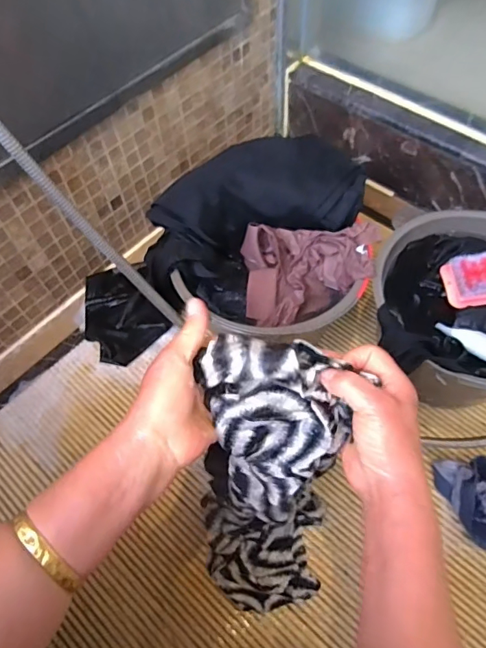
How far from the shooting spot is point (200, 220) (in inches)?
25.35

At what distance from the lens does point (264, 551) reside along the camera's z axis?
1.950 ft

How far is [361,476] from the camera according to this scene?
0.350 m

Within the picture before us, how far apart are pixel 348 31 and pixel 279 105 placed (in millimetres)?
363

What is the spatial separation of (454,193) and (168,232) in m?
0.535

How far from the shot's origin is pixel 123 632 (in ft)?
1.870

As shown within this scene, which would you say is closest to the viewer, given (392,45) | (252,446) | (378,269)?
(252,446)

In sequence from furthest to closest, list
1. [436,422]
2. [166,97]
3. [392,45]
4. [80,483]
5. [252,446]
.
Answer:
[392,45]
[166,97]
[436,422]
[252,446]
[80,483]

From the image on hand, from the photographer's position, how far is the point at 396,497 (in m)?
0.328

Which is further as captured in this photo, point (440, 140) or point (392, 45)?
point (392, 45)

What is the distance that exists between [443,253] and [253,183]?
0.934ft

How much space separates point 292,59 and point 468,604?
37.58 inches

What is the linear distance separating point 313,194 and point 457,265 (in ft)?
0.692

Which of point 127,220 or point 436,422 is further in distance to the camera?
point 127,220

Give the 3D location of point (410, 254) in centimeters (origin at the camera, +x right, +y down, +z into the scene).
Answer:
(24.2, -10.0, 67.5)

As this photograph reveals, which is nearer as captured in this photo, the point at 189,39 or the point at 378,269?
the point at 378,269

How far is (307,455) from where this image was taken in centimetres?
38.6

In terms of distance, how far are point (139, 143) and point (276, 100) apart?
1.185 feet

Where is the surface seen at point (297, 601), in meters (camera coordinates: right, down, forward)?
(0.068, 0.344, 0.580)

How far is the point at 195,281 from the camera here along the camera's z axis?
645 millimetres

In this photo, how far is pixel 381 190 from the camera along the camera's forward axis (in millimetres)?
959

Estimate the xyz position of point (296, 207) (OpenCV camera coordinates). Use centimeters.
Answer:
(7.3, -16.0, 64.0)

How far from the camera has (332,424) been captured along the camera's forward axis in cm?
38.0
